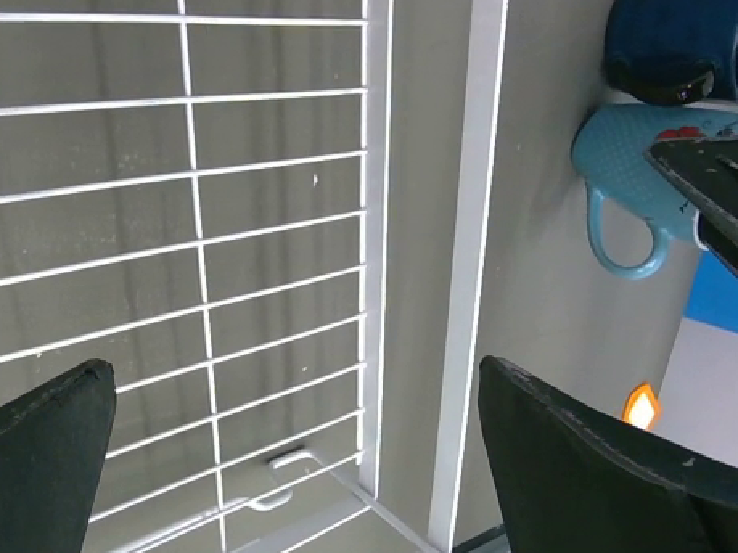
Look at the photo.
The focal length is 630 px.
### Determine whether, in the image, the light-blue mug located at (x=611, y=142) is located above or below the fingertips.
In the image, the light-blue mug located at (x=611, y=142) is above the fingertips.

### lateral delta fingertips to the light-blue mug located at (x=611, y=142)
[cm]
It comes to 21.4 centimetres to the right.

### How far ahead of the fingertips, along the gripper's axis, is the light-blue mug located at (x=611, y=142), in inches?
Roughly 10.6 inches.

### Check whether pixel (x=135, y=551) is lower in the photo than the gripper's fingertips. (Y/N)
Y.

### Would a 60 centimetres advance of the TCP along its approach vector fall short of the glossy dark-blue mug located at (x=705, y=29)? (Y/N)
N

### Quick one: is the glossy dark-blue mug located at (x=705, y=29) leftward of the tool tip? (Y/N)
N

